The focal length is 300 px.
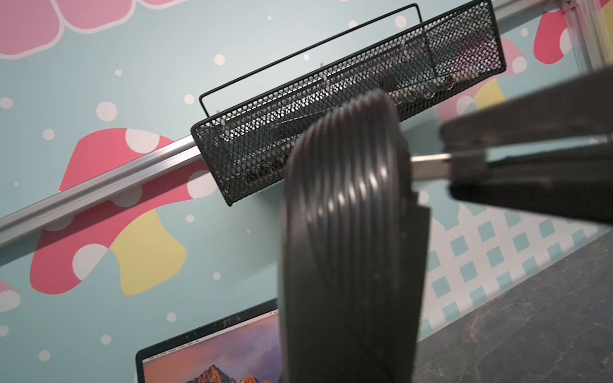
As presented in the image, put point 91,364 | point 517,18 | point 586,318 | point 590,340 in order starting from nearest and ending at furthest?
point 590,340 → point 586,318 → point 91,364 → point 517,18

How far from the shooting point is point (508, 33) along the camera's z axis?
0.520 m

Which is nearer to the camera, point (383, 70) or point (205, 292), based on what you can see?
point (383, 70)

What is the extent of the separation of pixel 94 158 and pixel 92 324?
0.767 feet

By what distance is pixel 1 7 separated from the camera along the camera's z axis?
468 millimetres

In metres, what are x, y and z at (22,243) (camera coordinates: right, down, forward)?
(-0.403, 0.071, 0.474)

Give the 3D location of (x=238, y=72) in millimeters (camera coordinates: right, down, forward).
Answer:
(-105, -178, 499)

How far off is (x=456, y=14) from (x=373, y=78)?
11.7cm

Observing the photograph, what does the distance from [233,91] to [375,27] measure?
0.253 metres

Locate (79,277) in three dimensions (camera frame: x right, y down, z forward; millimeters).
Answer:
(-333, 121, 480)

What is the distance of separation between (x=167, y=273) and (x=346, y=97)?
0.375m

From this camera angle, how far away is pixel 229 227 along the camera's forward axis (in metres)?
0.497

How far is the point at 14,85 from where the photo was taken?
0.470 m

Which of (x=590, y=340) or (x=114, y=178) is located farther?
(x=114, y=178)

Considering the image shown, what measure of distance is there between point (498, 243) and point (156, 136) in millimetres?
619

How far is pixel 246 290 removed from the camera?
499mm

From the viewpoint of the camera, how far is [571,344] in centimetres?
33.2

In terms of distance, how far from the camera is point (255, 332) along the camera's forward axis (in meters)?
0.367

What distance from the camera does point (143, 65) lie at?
489mm

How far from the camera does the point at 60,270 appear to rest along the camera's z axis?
1.567 ft

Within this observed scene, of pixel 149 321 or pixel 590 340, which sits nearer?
pixel 590 340

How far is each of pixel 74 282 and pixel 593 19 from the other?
95.6 centimetres

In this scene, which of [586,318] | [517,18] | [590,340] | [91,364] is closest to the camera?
[590,340]
